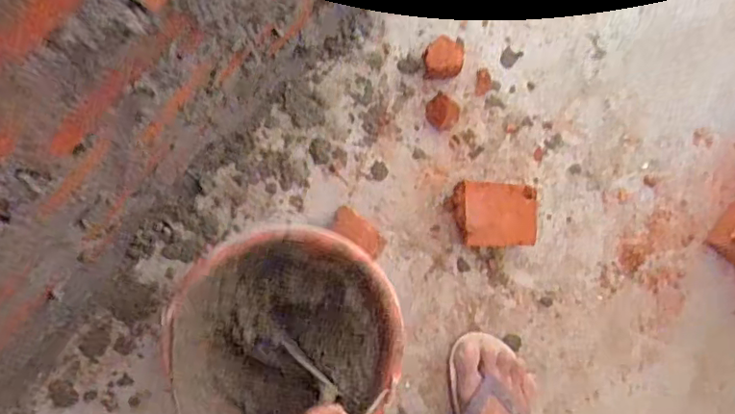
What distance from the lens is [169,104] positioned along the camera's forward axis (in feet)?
1.607

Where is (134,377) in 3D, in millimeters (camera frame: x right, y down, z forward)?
(-299, 219, 728)

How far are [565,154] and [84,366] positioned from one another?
67.3cm

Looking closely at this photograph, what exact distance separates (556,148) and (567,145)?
0.014m

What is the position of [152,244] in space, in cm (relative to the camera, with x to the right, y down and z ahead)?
(-27.1, 4.7, 71.5)

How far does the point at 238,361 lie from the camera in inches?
24.84

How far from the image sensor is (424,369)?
2.447 feet

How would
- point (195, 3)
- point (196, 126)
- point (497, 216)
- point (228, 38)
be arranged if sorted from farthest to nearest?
1. point (497, 216)
2. point (196, 126)
3. point (228, 38)
4. point (195, 3)

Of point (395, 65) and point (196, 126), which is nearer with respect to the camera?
point (196, 126)

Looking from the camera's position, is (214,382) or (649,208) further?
(649,208)

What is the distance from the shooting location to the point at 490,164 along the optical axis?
737mm

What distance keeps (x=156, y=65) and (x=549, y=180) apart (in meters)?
0.517

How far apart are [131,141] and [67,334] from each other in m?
0.368

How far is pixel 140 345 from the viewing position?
2.389ft

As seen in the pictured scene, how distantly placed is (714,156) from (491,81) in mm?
310

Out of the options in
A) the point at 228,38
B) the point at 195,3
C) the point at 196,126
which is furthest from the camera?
the point at 196,126

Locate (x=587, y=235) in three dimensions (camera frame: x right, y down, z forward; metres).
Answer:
(0.289, 0.037, 0.746)

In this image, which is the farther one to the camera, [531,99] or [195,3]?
[531,99]

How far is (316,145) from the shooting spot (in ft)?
2.393

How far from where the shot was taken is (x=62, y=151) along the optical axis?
38.8 cm

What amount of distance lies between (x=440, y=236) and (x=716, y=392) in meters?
0.421

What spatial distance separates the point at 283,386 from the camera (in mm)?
618

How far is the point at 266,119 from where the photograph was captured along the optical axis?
723 mm
